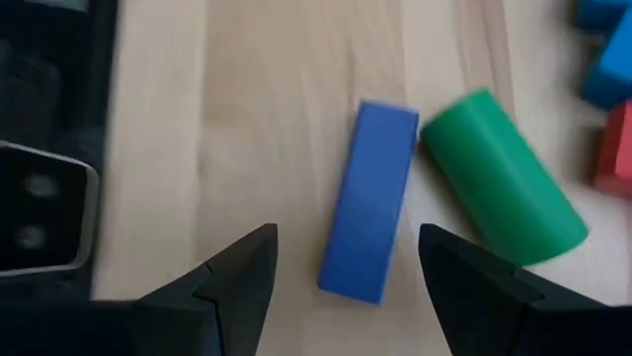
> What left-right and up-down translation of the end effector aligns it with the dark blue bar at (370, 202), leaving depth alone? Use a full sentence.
In the wrist camera view, aligning the jaws with the dark blue bar at (370, 202) takes a move of 0.3 inches right and 0.2 inches up.
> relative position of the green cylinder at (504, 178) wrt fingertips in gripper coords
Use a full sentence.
The TCP reaches the green cylinder at (504, 178) after a tool-frame translation of 2.1 inches right, 0.7 inches up and 0.3 inches forward.
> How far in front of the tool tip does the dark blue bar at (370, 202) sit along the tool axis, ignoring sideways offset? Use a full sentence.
The dark blue bar at (370, 202) lies ahead of the gripper tips, along the gripper axis, by 0.5 inches.
